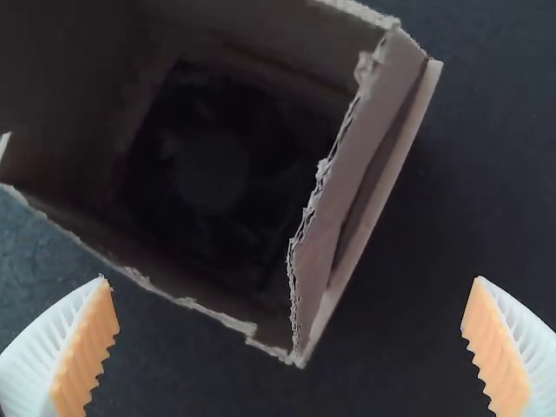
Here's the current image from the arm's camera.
* **the spot at pixel <244, 256> camera depth:** 25.7cm
* **distance from camera to the spot at pixel <520, 14>:** 25.0cm
* **distance camera to the spot at pixel <56, 117>:** 23.0cm
* **real distance the spot at pixel <376, 279> to the spot at pixel <56, 117>:** 19.7cm
* **the spot at pixel <31, 369> vs the spot at pixel <199, 380> nearer camera:** the spot at pixel <31, 369>
* **the spot at pixel <376, 279> camera depth:** 25.2cm
* **the spot at pixel <31, 369> to the spot at pixel <199, 380> straight line:** 17.8cm
* **Distance (the spot at pixel <244, 256>, the spot at pixel <420, 174>):** 10.6cm
